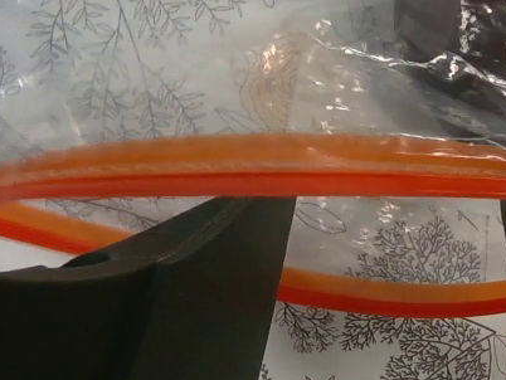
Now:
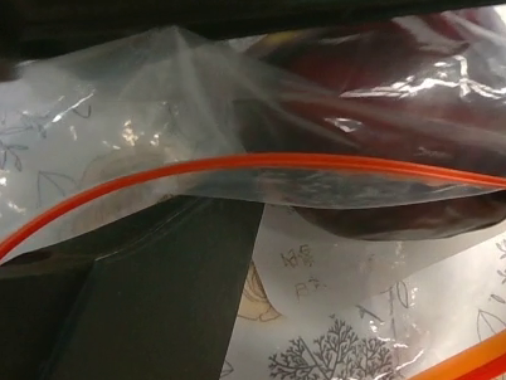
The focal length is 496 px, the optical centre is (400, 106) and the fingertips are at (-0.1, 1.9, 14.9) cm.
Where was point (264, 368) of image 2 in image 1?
[371, 236]
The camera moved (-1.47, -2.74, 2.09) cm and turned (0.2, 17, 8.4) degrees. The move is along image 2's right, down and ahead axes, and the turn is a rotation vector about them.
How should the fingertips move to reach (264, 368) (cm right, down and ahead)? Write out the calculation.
Match in image 1: (371, 236)
Lens distortion: small
Without the rotation = (371, 236) rotated by (-0.2, -17, -8.4) degrees = (238, 260)
Parallax in y = 260 - 368 = -108 px
Pixels from centre = 260 - 106 = 154 px
Depth = (focal length × move down - pixels from centre × move ahead) / parallax = (496 × (-2.74) - 154 × 2.09) / (-108) = (-1359.04 - 321.86) / (-108) = -1680.9 / (-108) = 15.6 cm
Right of the camera = (x - centre x) × depth / focal length = (264 - 400) × 15.6 / 496 = -4.3 cm
Down from the camera = (y - centre y) × depth / focal length = (368 - 106) × 15.6 / 496 = 8.2 cm
Offset = (right, down, depth) - fingertips = (-4.3, 8.2, 15.6) - (-0.1, 1.9, 14.9) = (-4.2, 6.3, 0.7) cm
Between the fingers? no
